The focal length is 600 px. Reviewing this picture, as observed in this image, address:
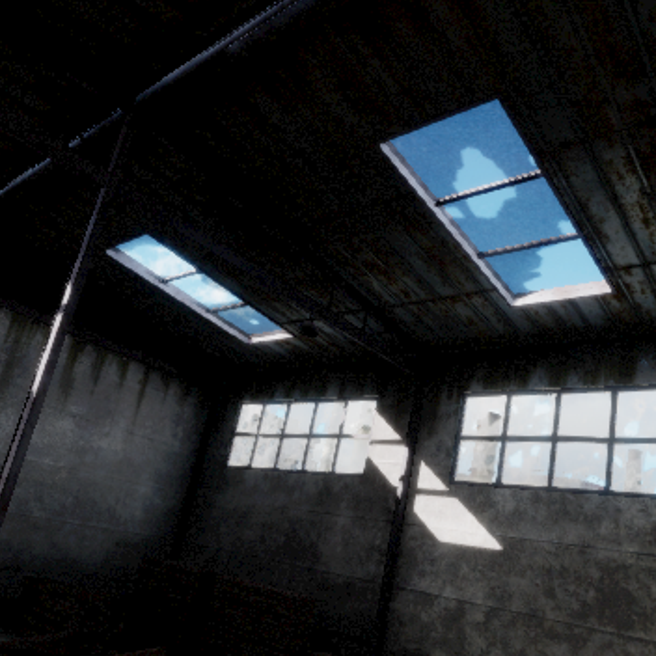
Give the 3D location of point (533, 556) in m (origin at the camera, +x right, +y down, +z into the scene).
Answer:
(3.87, 4.28, 10.45)

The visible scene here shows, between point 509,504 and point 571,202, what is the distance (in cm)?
592

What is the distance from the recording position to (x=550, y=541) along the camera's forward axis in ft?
34.0

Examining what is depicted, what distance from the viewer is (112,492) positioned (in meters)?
16.7

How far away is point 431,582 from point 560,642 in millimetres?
2873

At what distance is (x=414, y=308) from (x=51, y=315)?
955 centimetres

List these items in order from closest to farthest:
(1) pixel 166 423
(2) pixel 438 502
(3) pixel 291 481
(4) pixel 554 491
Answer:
(4) pixel 554 491, (2) pixel 438 502, (3) pixel 291 481, (1) pixel 166 423

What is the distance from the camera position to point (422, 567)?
39.2ft

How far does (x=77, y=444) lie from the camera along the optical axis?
16229 mm

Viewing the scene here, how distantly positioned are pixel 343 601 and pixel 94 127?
10513mm

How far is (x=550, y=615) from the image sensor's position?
9803 millimetres

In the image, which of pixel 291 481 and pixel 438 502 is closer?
pixel 438 502

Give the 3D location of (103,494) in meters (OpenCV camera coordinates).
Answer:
(-6.08, 4.64, 16.50)

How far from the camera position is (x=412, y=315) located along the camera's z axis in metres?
12.8

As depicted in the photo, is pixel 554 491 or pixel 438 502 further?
pixel 438 502

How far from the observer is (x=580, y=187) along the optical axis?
821 centimetres

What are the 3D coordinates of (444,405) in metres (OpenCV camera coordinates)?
(2.69, 1.80, 13.28)

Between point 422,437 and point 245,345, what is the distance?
6.14 meters

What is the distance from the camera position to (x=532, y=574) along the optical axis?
33.9ft

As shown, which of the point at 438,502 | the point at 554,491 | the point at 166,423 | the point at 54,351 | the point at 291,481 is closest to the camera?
the point at 54,351

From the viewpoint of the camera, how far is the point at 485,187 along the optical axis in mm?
8917

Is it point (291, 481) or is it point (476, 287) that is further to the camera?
point (291, 481)

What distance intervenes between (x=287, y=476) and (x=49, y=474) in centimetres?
604
